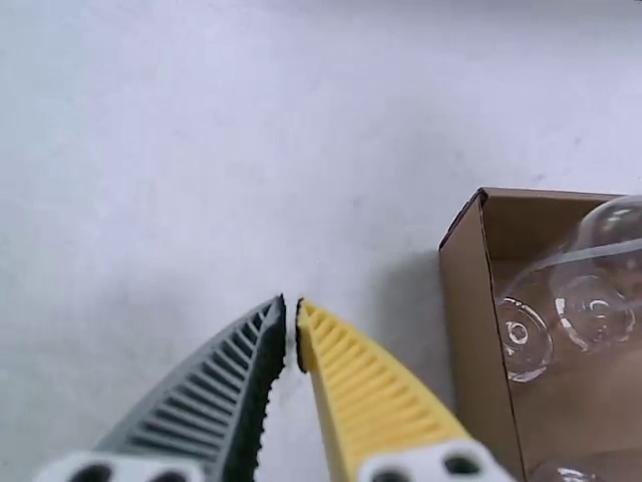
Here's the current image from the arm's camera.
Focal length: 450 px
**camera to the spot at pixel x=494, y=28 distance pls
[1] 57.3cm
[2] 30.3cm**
[2] 30.3cm

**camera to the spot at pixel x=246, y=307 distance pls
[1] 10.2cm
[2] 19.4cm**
[2] 19.4cm

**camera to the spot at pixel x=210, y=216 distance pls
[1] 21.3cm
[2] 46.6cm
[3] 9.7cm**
[1] 21.3cm

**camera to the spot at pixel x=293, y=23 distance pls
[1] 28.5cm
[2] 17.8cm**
[1] 28.5cm

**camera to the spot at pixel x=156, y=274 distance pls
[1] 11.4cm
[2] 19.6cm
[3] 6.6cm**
[2] 19.6cm

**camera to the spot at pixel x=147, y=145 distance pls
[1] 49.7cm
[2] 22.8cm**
[2] 22.8cm

